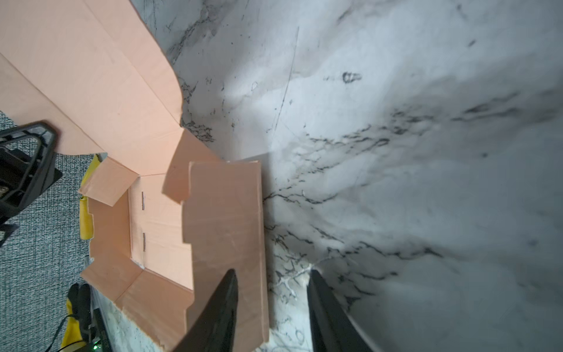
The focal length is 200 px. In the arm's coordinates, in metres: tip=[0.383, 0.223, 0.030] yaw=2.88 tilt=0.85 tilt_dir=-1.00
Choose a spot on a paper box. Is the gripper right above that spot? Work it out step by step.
Paper box: pixel (86, 74)
Spot straight below the gripper: (295, 271)
Gap right in the picture ≈ -0.103 m
Gap up in the picture ≈ 0.108 m
Picture right, in the arm's axes = (cos(yaw), sin(yaw)) = (cos(2.88), sin(2.88)) = (-0.966, 0.259)
Picture up, in the arm's axes = (-sin(yaw), cos(yaw)) = (-0.259, -0.966)
Move = gap right × picture right + gap up × picture up = -0.103 × (-0.966, 0.259) + 0.108 × (-0.259, -0.966) = (0.072, -0.131) m
Target = tip + move = (0.383, 0.223) + (0.072, -0.131) = (0.455, 0.092) m
Distance to move = √(0.072² + (-0.131)²) = 0.149 m
Lined up (within 0.02 m)? 0.149 ≥ 0.02, so no
